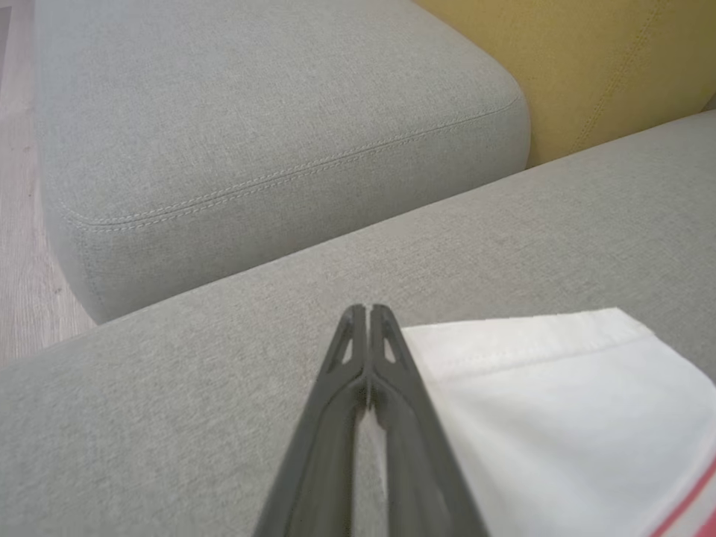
- How far from the camera would you say the spot at pixel (x=172, y=29) is in centimeters? No need to be exact. Digits only.
= 43
- What's the length of the vector from the spot at pixel (x=211, y=245) to the spot at pixel (x=289, y=68) in centimeters? No need to be exact. Digits only.
= 21
- For this photo, is the spot at pixel (x=211, y=245) or the spot at pixel (x=121, y=446) closer to the camera?
= spot at pixel (x=121, y=446)
- depth from camera for the spot at pixel (x=696, y=29)
[centimeters] No need to be exact. Digits only.
= 38
- Which of the two, the spot at pixel (x=289, y=68) or the spot at pixel (x=318, y=300), is further from the camera?
= spot at pixel (x=289, y=68)
- How far back from the lens is the spot at pixel (x=239, y=190) in centimeters? No need to be exact. Digits only.
= 33
